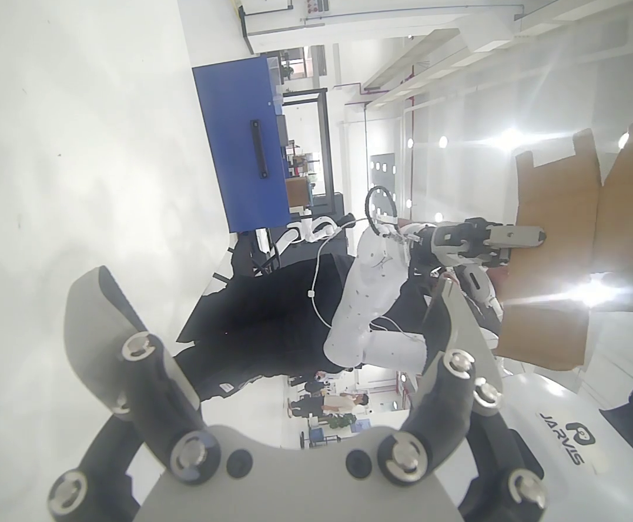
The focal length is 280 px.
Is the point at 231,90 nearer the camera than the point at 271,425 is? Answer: yes
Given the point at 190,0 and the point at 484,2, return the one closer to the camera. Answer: the point at 190,0
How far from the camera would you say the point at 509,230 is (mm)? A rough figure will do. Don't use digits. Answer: two hundred ninety-nine millimetres
